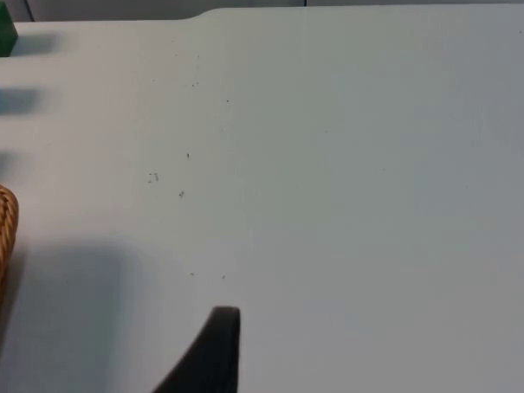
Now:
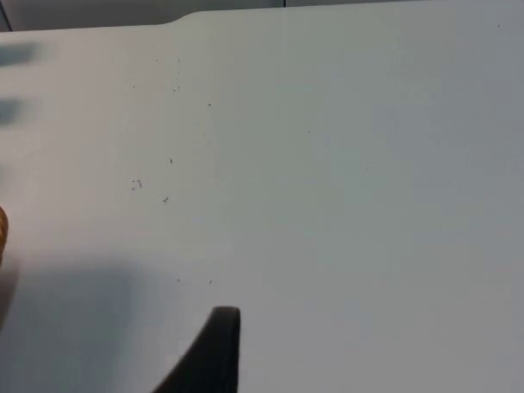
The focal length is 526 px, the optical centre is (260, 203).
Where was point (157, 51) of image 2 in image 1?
[176, 46]
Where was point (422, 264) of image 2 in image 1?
[436, 268]
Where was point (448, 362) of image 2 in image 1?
[459, 368]
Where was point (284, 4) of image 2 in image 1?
[305, 3]
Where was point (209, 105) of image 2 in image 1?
[226, 101]
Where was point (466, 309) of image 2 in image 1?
[480, 315]
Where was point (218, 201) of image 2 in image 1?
[233, 197]
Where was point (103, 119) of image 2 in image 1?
[121, 112]
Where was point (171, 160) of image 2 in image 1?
[186, 155]
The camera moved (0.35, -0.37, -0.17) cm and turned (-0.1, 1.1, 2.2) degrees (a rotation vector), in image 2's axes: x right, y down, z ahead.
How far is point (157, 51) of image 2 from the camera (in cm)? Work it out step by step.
Same point in image 1: (176, 46)
Lens distortion: small
With the camera's turn undone = (176, 46) rotated by (0.1, -1.1, -2.2) degrees = (160, 48)
Parallax in x = 160 - 157 = 3 px, too small to triangulate
Depth ≈ 68.7 cm
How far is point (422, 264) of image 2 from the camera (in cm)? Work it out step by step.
Same point in image 1: (436, 268)
Lens distortion: small
With the camera's turn undone = (436, 268) rotated by (0.1, -1.1, -2.2) degrees = (427, 260)
Parallax in x = 427 - 422 = 5 px, too small to triangulate
Depth ≈ 45.9 cm
